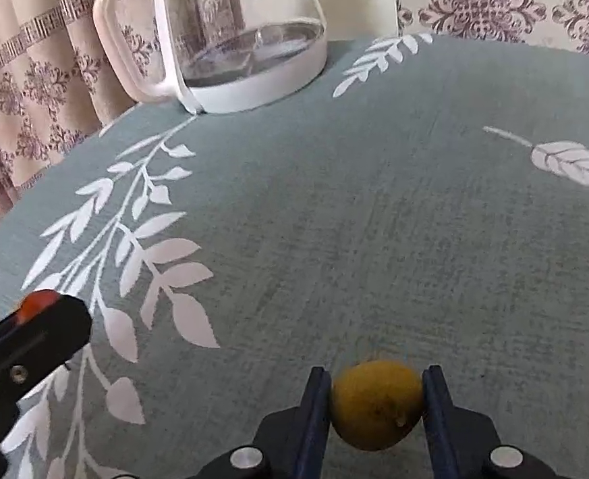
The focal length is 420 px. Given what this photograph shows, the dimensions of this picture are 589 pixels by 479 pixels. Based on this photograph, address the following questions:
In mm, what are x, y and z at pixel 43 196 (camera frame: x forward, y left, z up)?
(338, 238, 43)

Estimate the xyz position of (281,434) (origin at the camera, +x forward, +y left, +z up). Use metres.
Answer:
(0.088, 0.004, -0.044)

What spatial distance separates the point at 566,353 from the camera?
0.13 meters

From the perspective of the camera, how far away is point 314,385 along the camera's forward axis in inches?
4.28

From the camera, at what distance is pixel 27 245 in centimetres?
29.0

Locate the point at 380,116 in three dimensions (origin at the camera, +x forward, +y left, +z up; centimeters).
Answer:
(28.0, -5.8, 8.7)

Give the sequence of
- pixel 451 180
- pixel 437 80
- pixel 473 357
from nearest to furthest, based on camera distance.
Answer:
1. pixel 473 357
2. pixel 451 180
3. pixel 437 80

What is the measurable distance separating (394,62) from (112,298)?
0.30 metres

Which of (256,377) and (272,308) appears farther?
(272,308)

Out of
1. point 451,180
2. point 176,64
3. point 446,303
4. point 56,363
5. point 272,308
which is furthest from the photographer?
point 176,64

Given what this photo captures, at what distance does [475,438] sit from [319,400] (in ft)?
0.14

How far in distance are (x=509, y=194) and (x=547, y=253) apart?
0.04m

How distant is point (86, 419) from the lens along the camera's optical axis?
16.6 centimetres

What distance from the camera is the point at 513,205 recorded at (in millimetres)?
187

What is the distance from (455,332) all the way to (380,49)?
323 mm

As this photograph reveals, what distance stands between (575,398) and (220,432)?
13.4 centimetres

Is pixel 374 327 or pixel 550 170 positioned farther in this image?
pixel 550 170

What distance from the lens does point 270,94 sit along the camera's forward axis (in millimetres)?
350

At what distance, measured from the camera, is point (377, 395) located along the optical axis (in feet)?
0.34

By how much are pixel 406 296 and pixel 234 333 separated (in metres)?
0.08

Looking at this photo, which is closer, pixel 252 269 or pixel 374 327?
pixel 374 327

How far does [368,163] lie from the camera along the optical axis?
0.24 meters

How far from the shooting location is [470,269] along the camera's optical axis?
16.8cm
